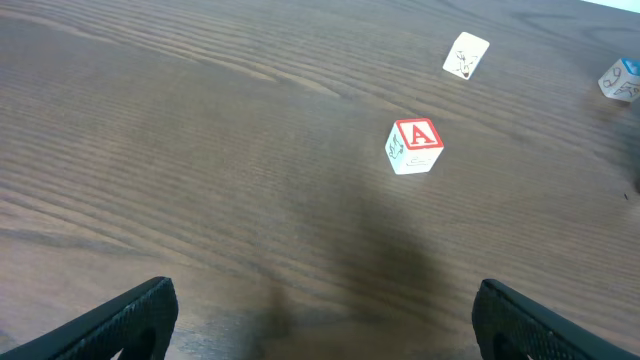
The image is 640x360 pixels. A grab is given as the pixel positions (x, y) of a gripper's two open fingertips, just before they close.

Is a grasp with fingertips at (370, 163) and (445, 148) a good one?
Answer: Yes

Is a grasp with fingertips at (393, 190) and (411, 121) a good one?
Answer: Yes

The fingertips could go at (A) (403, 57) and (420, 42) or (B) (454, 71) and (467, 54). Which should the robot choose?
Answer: B

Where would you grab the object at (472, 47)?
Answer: [[441, 43], [483, 84]]

